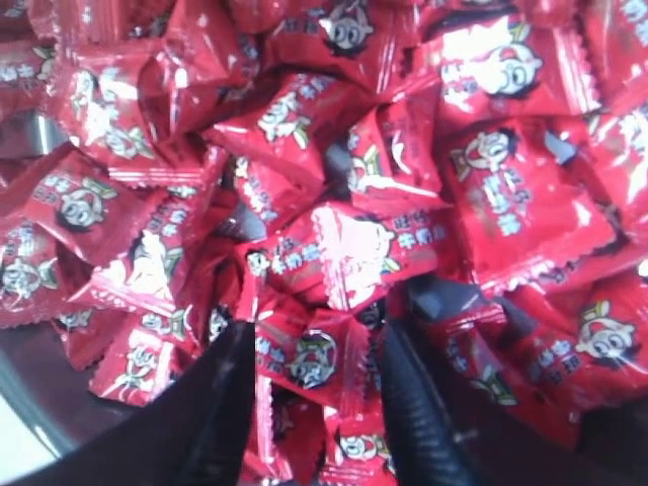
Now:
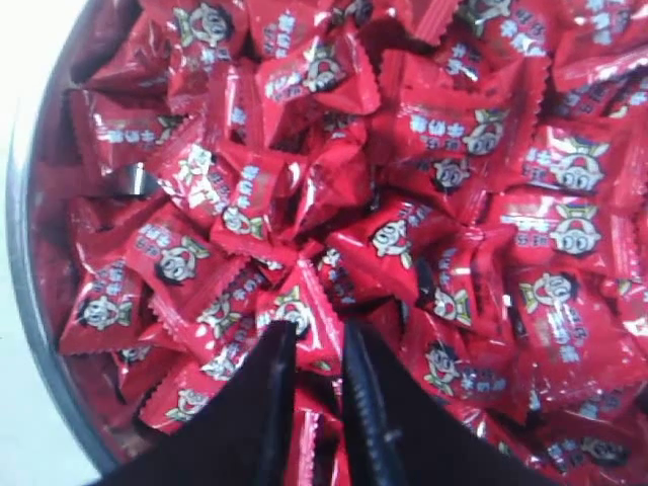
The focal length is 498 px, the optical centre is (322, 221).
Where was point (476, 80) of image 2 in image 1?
out of view
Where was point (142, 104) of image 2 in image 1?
[16, 38]
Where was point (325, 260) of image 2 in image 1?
[237, 173]
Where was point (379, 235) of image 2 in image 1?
[265, 115]
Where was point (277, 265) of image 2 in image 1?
[189, 190]
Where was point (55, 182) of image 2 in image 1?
out of view
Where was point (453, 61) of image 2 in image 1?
out of view
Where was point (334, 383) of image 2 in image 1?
hidden
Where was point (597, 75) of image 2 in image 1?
out of view
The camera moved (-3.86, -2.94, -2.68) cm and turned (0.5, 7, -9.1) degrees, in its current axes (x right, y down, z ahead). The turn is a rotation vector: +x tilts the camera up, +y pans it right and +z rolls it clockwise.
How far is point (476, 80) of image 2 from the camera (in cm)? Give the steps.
Same point in image 1: out of view, so can't triangulate
Depth ≈ 13.5 cm
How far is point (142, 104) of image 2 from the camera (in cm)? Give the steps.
Same point in image 1: (16, 38)
Lens distortion: small
Corrected for the turn = (16, 38) rotated by (-0.5, -7, 9.1) degrees = (-37, -27)
Shift in x = -37 - 142 = -179 px
Pixels from centre = -37 - 322 = -359 px
Depth = (focal length · move right - pixels from centre · move ahead) / shift = (498 · (-3.86) - (-359) · (-2.68)) / (-179) = (-1922.28 - 962.12) / (-179) = -2884.4 / (-179) = 16.1 cm
